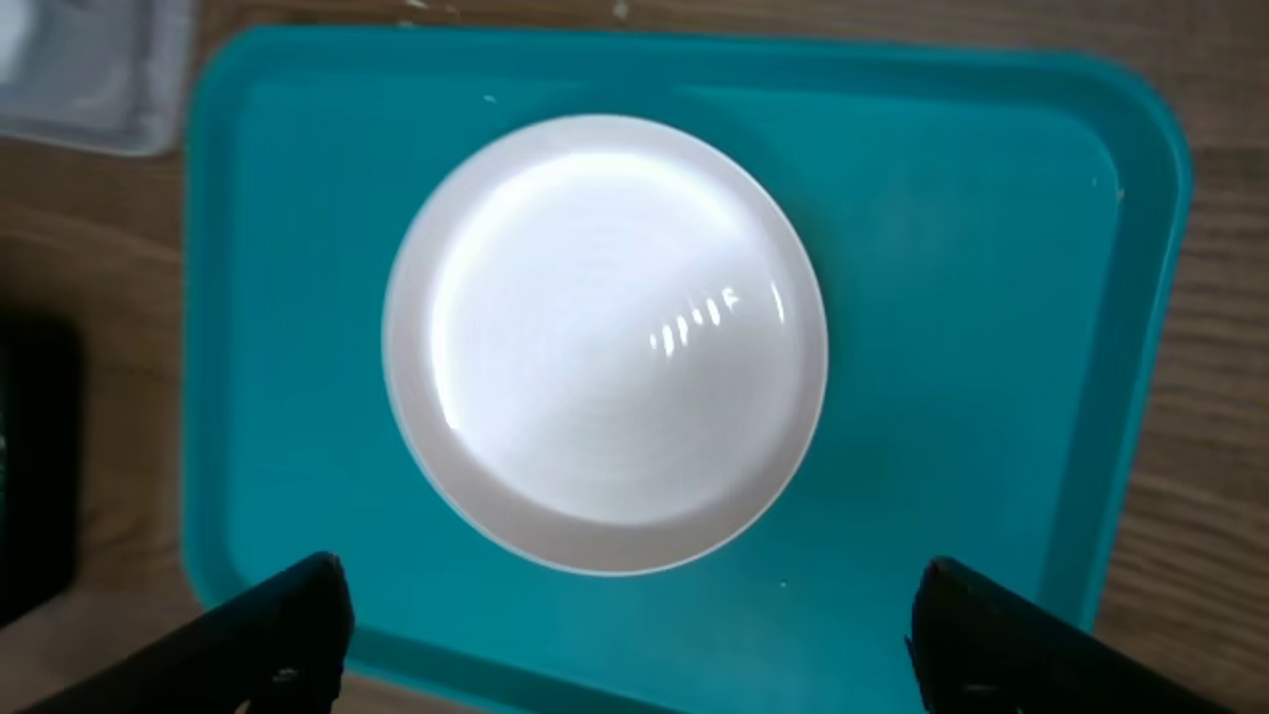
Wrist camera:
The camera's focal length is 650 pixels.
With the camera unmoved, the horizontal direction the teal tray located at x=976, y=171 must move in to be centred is left.
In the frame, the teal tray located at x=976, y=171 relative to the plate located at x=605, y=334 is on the right.
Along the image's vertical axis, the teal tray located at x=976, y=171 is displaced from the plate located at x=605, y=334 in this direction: up.
